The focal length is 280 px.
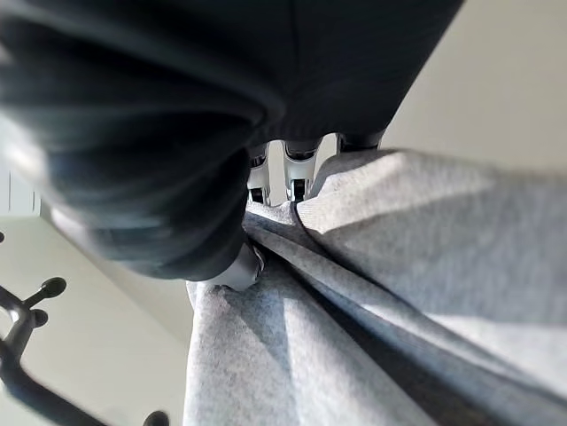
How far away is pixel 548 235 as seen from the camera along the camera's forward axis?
0.070m

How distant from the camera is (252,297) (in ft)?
0.311

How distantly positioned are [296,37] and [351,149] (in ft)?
0.220

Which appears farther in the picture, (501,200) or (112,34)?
(501,200)

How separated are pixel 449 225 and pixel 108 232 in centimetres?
9.6

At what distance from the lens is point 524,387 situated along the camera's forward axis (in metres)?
0.066

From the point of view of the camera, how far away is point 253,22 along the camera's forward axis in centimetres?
5.0

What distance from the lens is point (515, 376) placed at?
0.221ft

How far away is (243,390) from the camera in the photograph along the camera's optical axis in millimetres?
88

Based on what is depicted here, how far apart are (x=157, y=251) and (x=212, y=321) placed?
3.5 cm

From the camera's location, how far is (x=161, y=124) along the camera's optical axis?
0.179ft

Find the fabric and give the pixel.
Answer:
(373, 293)

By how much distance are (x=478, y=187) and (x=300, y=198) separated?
8.1 centimetres

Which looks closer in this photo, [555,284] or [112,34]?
[112,34]

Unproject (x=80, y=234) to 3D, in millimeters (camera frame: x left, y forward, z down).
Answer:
(45, 67, 2)

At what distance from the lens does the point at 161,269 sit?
0.259 ft

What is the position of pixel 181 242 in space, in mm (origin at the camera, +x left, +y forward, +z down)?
(23, 72, 4)

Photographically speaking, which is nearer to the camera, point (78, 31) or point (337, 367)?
point (78, 31)
